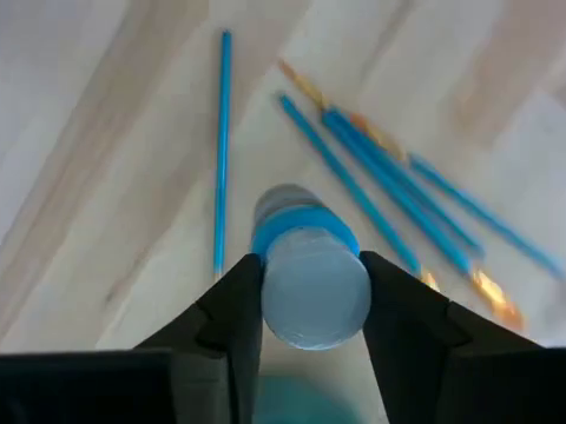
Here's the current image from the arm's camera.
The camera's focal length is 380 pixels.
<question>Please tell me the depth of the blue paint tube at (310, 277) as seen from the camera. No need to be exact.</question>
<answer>~3 inches</answer>
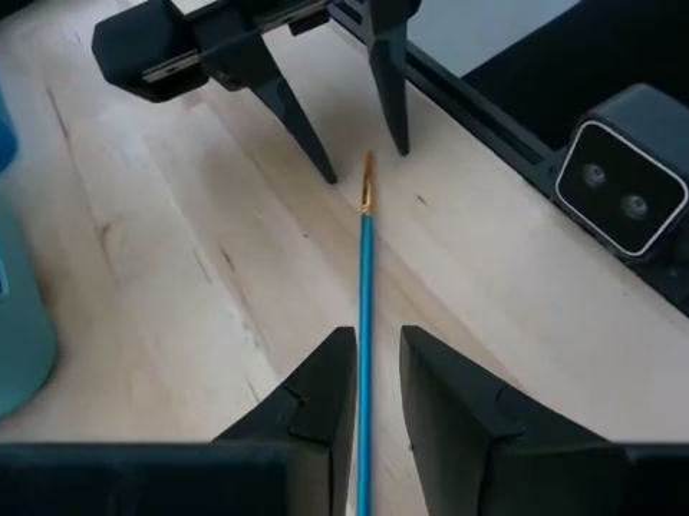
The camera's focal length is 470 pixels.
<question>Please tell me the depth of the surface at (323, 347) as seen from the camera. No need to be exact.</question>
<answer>~4 inches</answer>
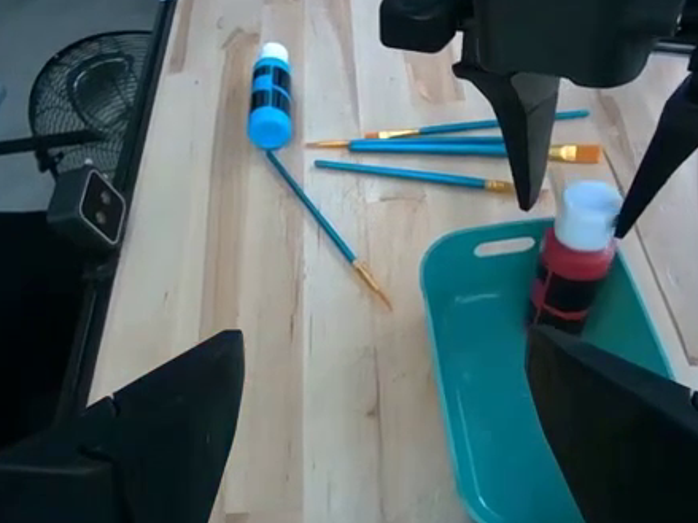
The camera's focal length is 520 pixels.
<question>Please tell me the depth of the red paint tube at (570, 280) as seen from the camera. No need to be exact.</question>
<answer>~10 inches</answer>
